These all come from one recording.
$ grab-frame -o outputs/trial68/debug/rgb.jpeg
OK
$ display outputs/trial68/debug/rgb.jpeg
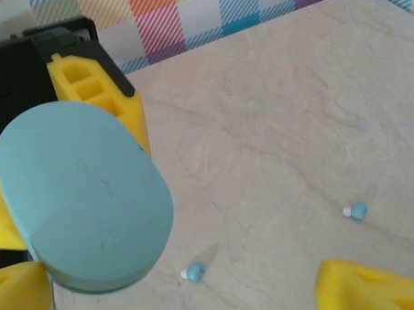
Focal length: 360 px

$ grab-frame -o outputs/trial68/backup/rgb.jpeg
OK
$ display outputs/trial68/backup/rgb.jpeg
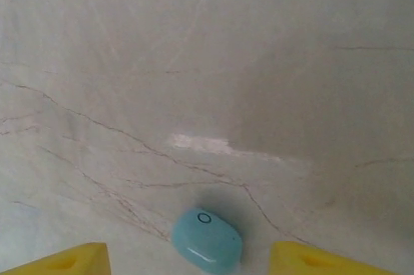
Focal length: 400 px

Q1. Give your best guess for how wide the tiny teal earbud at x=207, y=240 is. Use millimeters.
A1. 15

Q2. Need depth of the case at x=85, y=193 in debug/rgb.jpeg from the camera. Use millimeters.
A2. 97

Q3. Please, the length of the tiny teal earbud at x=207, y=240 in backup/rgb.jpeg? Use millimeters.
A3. 22

